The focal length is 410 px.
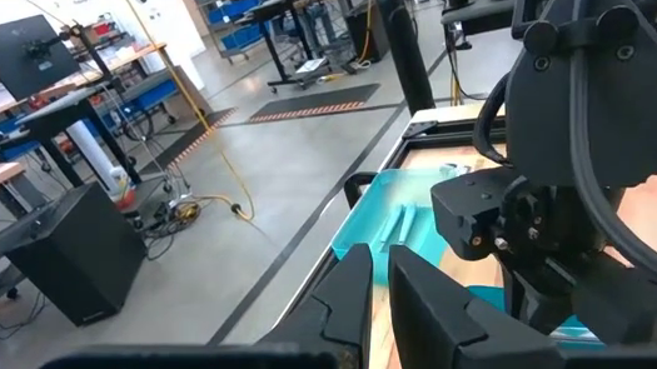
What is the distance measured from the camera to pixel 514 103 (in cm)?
16.6

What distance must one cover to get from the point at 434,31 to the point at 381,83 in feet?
3.759

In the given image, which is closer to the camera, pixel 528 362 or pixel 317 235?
pixel 528 362

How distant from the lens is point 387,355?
431 mm

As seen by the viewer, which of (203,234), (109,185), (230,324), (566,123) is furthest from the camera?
(109,185)

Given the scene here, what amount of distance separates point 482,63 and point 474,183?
345.8 cm

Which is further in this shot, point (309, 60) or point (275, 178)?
point (309, 60)

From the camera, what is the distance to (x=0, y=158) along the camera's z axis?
2671 millimetres

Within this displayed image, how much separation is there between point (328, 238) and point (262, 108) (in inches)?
108.87

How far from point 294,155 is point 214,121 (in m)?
1.913

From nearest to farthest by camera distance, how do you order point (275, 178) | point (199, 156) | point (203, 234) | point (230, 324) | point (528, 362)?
point (528, 362), point (230, 324), point (203, 234), point (275, 178), point (199, 156)

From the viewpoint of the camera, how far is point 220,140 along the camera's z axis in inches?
160.26

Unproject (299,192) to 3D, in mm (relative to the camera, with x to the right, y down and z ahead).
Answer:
(-185, 49, 2652)

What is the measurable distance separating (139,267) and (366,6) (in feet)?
11.499

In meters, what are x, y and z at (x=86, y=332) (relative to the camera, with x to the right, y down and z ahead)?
(-1.288, 0.789, 2.181)

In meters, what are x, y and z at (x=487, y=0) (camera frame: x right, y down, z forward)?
(0.394, -0.456, 0.990)

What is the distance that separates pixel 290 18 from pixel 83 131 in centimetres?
264.6

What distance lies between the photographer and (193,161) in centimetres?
385.4

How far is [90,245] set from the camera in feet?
7.279

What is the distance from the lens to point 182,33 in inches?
220.50

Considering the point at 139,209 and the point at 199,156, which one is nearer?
the point at 139,209

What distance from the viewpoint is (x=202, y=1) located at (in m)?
5.867

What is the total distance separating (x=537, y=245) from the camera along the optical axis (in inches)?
8.87
